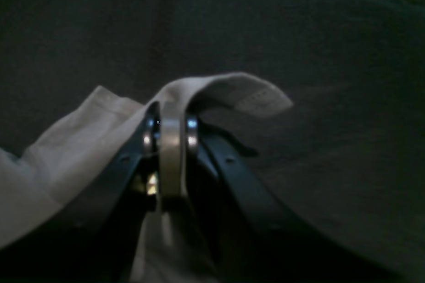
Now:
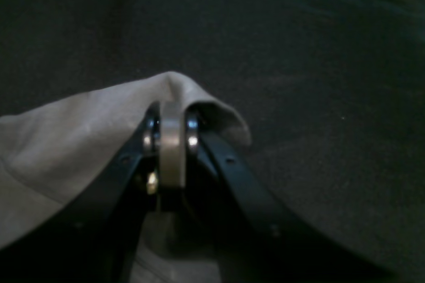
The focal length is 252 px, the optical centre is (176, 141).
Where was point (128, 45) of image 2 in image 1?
[171, 63]
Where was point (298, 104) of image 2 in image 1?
[339, 113]
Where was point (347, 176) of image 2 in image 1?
[392, 184]
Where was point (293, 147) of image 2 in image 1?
[335, 155]
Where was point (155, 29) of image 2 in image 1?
[195, 46]
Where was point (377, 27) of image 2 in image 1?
[420, 32]
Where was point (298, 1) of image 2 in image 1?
[335, 10]
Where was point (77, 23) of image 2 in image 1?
[123, 45]
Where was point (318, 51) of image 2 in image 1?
[358, 59]
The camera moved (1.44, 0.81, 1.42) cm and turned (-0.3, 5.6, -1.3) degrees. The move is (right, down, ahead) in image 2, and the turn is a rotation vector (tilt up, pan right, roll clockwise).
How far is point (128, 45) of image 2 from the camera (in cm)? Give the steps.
Same point in image 1: (171, 63)
Lens distortion: small
Corrected for the turn = (171, 63) rotated by (0.3, -5.6, 1.3) degrees = (148, 61)
Parallax in x = 148 - 128 = 20 px
Pixels from centre = 148 - 176 = -28 px
Depth = (focal length * move right - pixels from centre * move ahead) / parallax = (252 * 1.44 - (-28) * 1.42) / 20 = (362.88 - (-39.76)) / 20 = 402.64 / 20 = 20.1 cm
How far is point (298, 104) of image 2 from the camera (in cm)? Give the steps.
Same point in image 1: (339, 113)
Lens distortion: small
Corrected for the turn = (339, 113) rotated by (0.3, -5.6, 1.3) degrees = (307, 116)
Parallax in y = 116 - 104 = 12 px
Pixels from centre = 116 - 141 = -25 px
Depth = (focal length * move down - pixels from centre * move ahead) / parallax = (252 * 0.81 - (-25) * 1.42) / 12 = (204.12 - (-35.5)) / 12 = 239.62 / 12 = 20.0 cm
